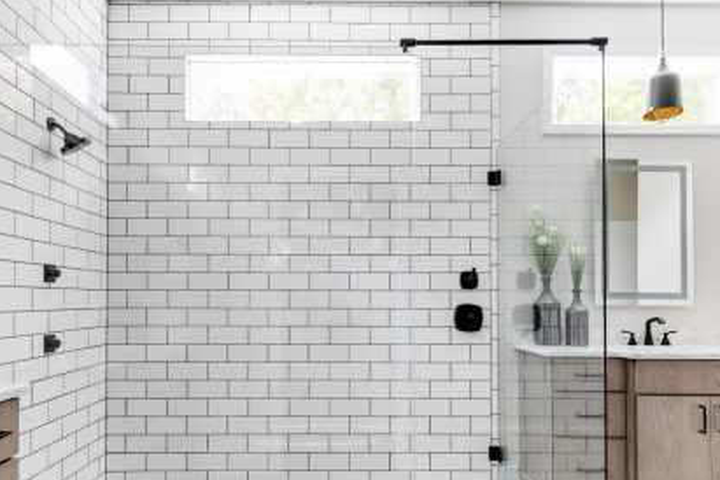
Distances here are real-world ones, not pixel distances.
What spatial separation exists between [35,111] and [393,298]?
167cm

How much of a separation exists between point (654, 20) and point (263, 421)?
3.23 meters

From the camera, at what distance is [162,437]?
2.43 meters

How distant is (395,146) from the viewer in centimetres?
265

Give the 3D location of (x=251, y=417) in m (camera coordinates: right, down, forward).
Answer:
(-0.42, 0.70, 2.40)

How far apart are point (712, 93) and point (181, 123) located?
3.13 meters

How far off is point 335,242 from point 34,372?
1.37 meters

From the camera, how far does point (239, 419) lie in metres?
2.41

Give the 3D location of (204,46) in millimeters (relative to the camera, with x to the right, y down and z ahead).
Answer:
(-814, -1004, 3312)

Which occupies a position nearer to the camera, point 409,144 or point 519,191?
point 409,144

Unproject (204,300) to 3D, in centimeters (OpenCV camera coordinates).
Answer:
(-62, 24, 245)

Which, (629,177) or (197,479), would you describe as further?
(629,177)

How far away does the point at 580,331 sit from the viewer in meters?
2.51

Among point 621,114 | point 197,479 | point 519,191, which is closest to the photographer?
point 197,479

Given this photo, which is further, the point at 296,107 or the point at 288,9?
the point at 288,9

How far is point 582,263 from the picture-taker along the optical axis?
8.09 ft

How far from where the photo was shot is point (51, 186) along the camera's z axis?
268 cm

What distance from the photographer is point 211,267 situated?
2447 millimetres

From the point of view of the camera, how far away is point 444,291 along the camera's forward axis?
3451 mm

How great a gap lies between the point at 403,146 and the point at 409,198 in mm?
221

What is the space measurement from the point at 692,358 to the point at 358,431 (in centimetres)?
166

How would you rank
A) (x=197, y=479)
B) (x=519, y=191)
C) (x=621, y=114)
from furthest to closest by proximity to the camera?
(x=621, y=114)
(x=519, y=191)
(x=197, y=479)

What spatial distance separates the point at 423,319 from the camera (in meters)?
3.42
